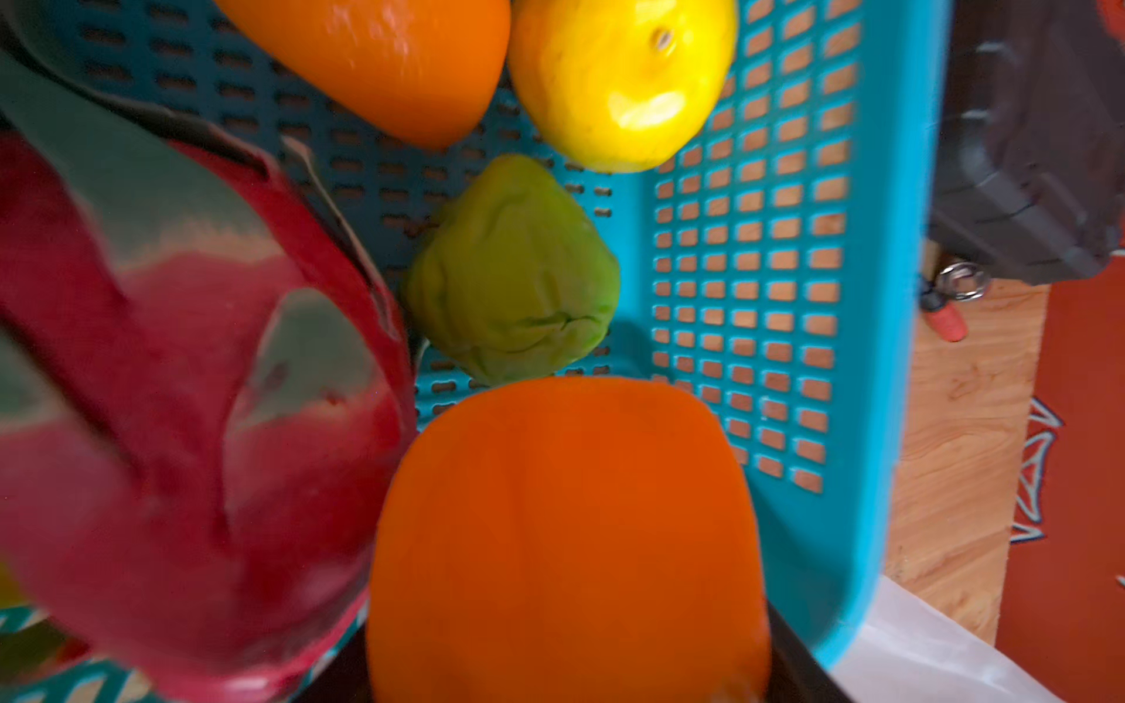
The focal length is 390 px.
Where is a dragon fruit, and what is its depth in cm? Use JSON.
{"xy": [208, 379], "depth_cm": 6.9}
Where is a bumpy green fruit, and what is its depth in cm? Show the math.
Location: (513, 282)
Edge pixels: (445, 353), (584, 213)
Apparent span = √((584 - 445)² + (353 - 213)²) = 197 px
Physical span ≈ 5.6 cm
Distance from the camera = focal length × physical span / apparent span = 390 × 5.6 / 197 = 11.1 cm
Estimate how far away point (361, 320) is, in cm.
8.6
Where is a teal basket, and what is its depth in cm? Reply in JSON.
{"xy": [763, 240], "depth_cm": 14.9}
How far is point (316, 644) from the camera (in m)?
0.081
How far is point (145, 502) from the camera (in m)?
0.067
